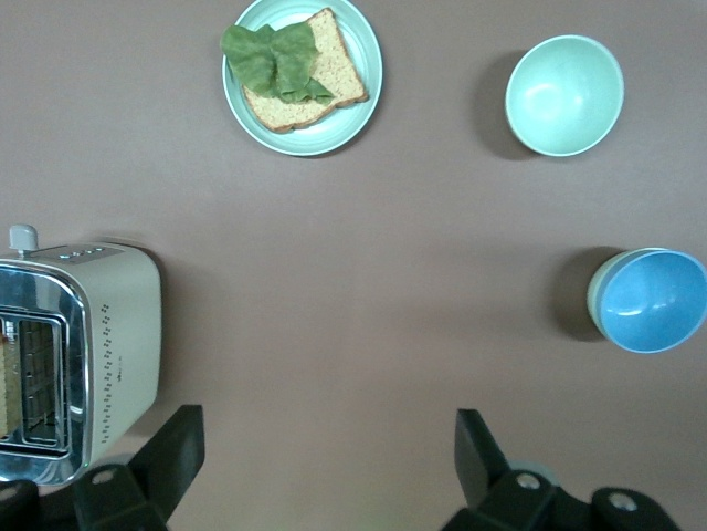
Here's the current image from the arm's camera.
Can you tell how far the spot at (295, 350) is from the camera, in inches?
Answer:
24.3 in
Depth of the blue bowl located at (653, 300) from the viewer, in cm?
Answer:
56.8 cm
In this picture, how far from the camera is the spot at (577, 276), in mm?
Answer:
586 mm
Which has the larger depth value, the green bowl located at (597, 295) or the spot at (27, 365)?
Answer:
The green bowl located at (597, 295)
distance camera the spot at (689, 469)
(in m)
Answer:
0.628 m
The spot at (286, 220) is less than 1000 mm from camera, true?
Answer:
Yes
